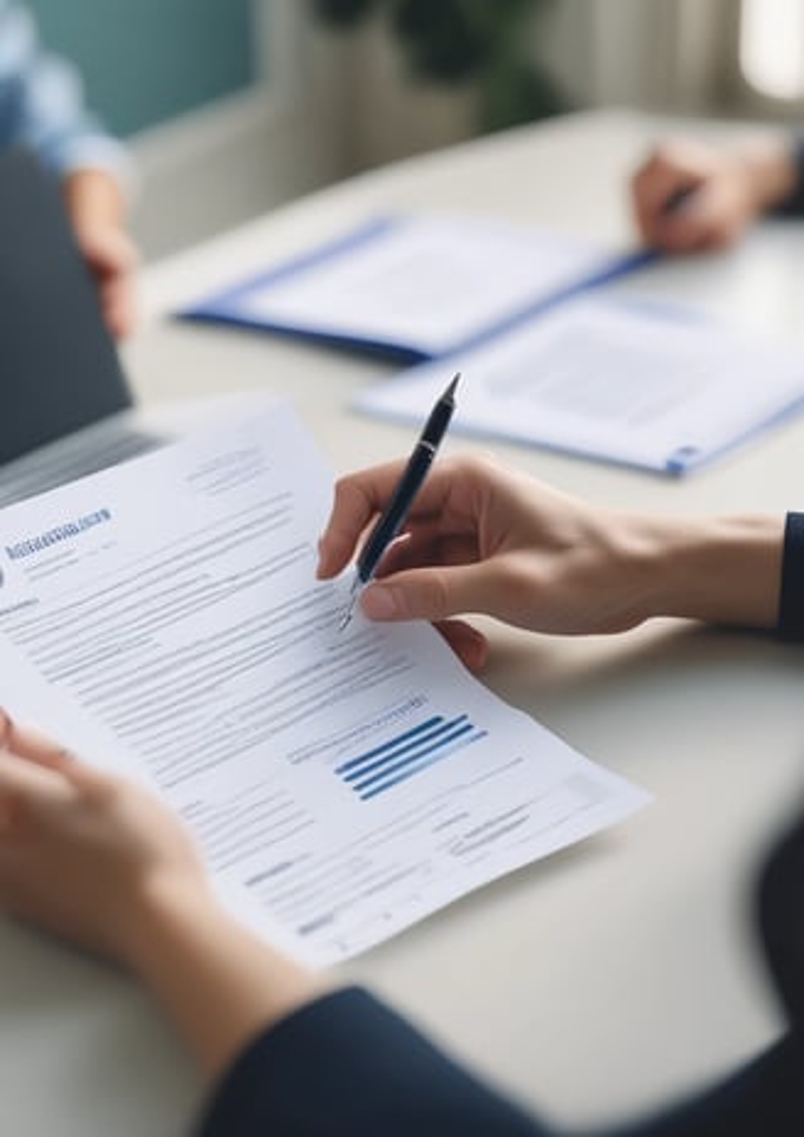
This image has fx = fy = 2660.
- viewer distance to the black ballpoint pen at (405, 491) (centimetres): 119.4
